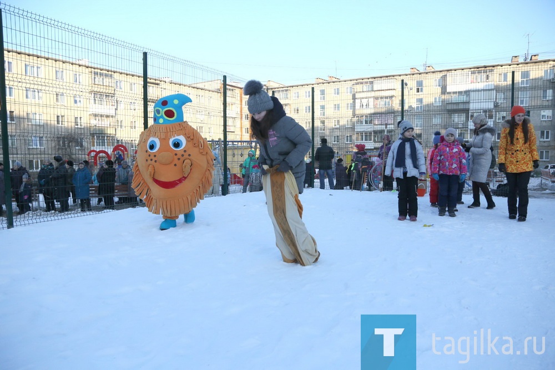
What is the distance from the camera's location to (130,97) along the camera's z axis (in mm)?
7598

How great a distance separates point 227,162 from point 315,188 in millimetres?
2598

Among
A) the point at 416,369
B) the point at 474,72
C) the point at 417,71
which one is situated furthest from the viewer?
the point at 417,71

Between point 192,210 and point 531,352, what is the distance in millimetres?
4556

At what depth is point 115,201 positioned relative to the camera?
9.47m

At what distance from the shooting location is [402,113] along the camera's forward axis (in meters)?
10.9

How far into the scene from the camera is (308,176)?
11.8m

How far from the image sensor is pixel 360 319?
107 inches

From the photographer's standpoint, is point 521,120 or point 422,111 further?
point 422,111

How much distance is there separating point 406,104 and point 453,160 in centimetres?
566

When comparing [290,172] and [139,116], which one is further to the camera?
[139,116]

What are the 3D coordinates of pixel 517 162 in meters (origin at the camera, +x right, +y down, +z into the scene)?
(3.71, -0.35, 6.13)

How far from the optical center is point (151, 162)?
5.46 m

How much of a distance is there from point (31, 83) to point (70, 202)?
144 inches

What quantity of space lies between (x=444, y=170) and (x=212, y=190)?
221 inches

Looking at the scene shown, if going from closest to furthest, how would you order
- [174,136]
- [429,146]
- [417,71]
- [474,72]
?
1. [174,136]
2. [429,146]
3. [474,72]
4. [417,71]

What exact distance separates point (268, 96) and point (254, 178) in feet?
26.3

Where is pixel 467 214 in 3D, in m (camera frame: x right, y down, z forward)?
(3.27, 0.51, 6.84)

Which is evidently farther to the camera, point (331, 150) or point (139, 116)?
point (331, 150)

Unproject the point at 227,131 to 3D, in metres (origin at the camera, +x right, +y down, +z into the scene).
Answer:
(-1.25, -1.34, 9.98)

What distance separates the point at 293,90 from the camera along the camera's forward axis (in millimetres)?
14891

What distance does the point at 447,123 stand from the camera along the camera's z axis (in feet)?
38.3

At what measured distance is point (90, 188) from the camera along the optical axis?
8.24 m
